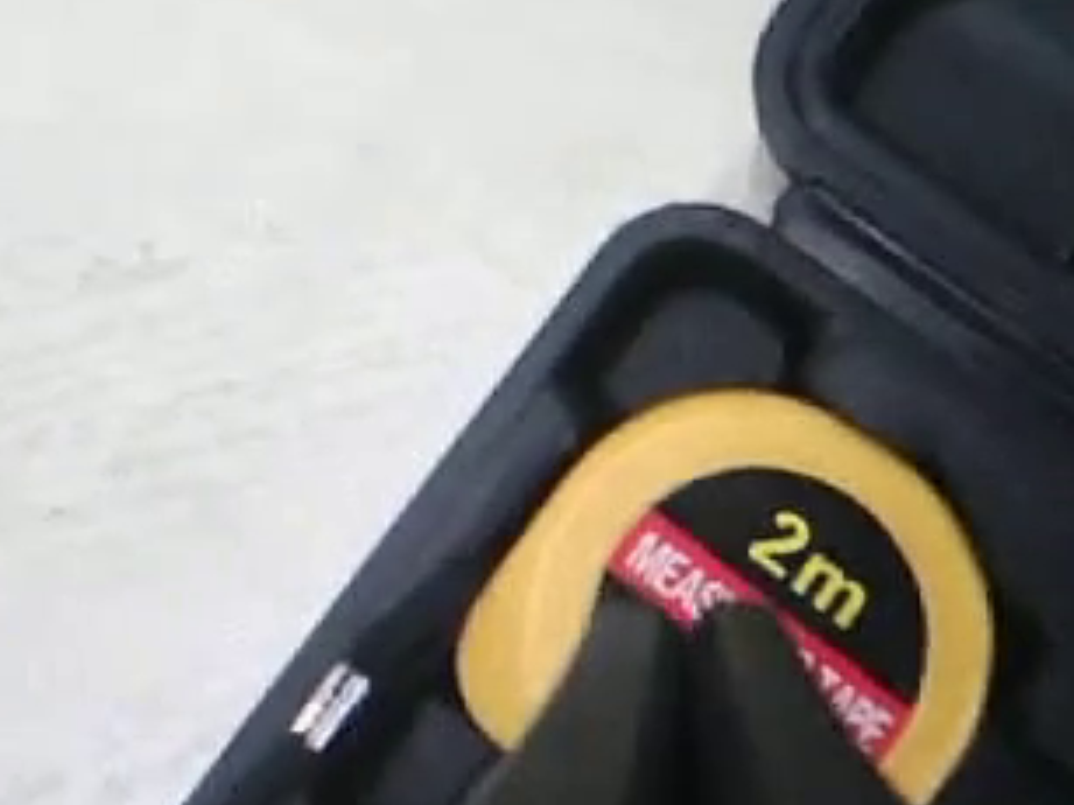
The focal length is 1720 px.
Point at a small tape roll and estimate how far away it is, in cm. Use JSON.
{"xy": [718, 498], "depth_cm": 20.7}
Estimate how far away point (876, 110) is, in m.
0.235
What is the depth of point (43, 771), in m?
0.237
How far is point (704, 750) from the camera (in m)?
0.097
